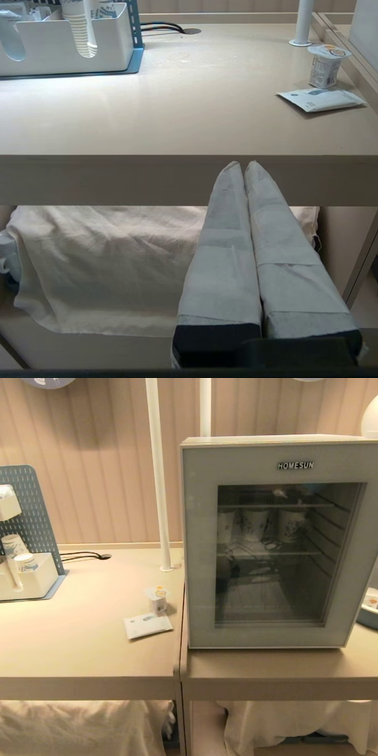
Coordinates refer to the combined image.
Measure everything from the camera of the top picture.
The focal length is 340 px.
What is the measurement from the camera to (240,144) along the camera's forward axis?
482mm

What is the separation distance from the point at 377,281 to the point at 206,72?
66.9 cm

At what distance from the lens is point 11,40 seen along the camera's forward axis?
67.7 cm

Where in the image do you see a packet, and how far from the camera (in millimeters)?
[321,99], 568 millimeters

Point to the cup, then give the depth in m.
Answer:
(324, 66), 0.589 m

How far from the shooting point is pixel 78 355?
90.6 cm

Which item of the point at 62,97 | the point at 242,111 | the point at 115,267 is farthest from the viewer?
the point at 115,267

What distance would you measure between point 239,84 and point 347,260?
40.4 cm

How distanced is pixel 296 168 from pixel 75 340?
695 mm

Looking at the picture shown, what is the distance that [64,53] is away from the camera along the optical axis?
689 mm

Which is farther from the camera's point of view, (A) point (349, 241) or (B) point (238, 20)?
(B) point (238, 20)

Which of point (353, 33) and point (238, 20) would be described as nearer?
point (353, 33)

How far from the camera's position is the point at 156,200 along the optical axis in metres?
0.529

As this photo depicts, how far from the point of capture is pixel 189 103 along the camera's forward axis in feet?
1.941

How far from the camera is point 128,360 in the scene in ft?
2.949

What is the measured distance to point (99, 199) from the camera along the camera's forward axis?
0.538 meters

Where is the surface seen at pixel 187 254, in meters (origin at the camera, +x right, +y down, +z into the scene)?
(-0.003, 0.147, 0.772)

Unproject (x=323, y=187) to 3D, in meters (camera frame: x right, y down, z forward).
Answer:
(0.198, -0.002, 0.490)

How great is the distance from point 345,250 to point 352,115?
27.5 cm

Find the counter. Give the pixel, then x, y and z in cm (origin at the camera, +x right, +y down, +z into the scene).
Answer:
(88,115), at (-16.4, -12.1, 57.7)
